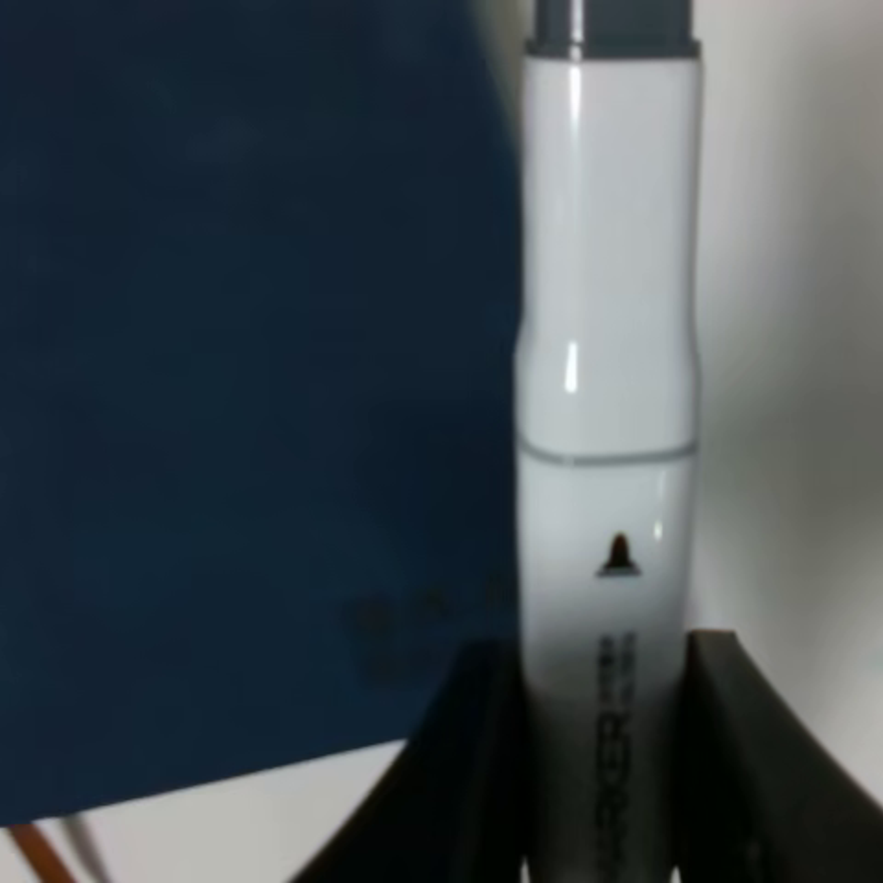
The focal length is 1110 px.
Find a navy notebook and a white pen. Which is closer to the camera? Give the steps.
Navy notebook: pixel (240, 210), depth ≈ 18.2 cm
White pen: pixel (607, 372), depth ≈ 9.1 cm
Depths: 9.1 < 18.2
Answer: white pen
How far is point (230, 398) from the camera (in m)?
0.193
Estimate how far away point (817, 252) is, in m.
0.208
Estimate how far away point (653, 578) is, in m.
0.097
